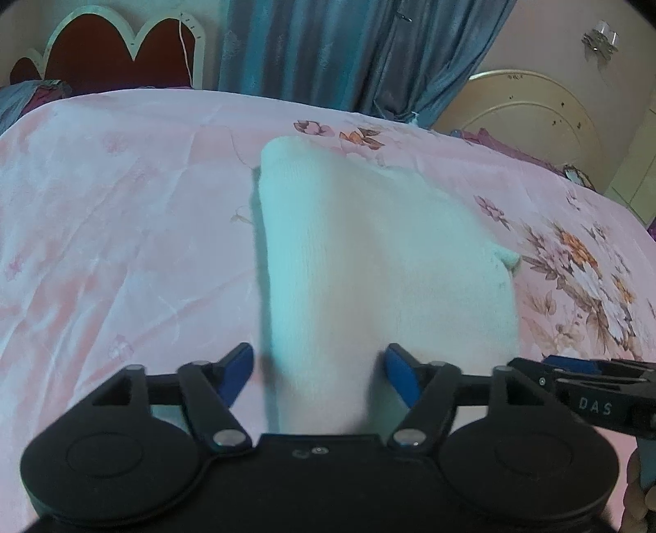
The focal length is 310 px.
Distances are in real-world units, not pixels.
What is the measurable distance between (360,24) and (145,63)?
1.075m

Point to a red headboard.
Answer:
(111, 49)

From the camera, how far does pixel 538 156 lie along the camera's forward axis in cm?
159.6

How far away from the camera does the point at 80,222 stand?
209mm

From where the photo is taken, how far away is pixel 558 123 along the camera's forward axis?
139.2 centimetres

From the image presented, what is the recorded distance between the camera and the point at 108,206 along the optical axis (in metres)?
0.229

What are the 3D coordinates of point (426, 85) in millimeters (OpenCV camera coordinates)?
(565, -1022, 1318)

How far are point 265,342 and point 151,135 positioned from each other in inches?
11.94

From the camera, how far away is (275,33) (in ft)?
3.481

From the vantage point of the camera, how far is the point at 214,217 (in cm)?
25.1

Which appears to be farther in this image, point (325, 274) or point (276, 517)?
point (325, 274)

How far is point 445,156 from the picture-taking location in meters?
0.464

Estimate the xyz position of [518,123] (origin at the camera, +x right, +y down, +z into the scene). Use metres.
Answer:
(1.254, -0.978, 1.440)

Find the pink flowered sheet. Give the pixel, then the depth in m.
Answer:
(123,226), 0.220 m

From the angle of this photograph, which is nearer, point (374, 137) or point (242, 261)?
point (242, 261)

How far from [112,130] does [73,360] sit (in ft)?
1.003

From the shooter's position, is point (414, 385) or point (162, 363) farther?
point (162, 363)

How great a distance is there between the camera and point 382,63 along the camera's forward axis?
120.3 cm

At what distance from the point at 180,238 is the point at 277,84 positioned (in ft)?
4.553

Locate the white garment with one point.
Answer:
(369, 254)
